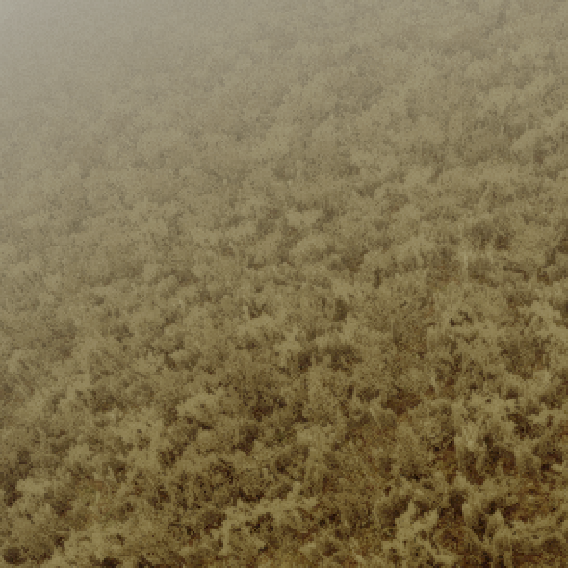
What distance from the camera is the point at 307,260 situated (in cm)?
908

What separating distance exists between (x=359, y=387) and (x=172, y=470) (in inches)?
85.4

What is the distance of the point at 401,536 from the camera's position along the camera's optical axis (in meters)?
4.65

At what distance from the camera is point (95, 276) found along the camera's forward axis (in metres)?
10.6

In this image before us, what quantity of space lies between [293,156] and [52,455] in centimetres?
657

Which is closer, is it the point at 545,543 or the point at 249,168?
the point at 545,543

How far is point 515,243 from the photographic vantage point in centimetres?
744

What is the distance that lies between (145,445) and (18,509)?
1.64 metres

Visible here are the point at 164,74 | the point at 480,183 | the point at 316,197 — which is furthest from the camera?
the point at 164,74

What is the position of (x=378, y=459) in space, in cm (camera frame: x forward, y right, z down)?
(585, 91, 172)

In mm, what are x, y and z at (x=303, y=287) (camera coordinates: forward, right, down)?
(8326, 226, 115)

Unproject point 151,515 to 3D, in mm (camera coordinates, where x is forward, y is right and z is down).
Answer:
(5738, -1328, 2304)

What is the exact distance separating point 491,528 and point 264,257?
17.4 feet

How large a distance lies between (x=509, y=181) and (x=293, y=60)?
8.95 m

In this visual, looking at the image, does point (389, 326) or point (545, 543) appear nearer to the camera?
point (545, 543)

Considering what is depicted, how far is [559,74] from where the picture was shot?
1155cm

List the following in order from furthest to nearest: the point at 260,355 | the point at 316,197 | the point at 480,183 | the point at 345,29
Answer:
the point at 345,29, the point at 316,197, the point at 480,183, the point at 260,355

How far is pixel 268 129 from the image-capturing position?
13326 millimetres

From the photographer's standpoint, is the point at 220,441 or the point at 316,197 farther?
the point at 316,197

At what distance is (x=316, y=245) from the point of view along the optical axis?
8.92 meters

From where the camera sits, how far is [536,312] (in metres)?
6.67

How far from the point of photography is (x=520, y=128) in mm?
10136

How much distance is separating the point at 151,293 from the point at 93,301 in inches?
44.3
